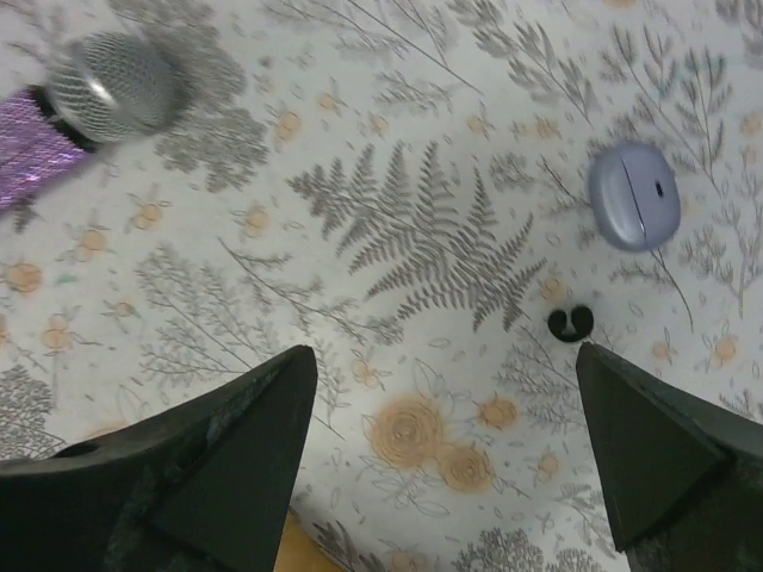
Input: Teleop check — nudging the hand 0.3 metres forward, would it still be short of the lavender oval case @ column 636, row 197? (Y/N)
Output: N.
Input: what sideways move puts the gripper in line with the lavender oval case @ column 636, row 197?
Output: 0.105 metres to the right.
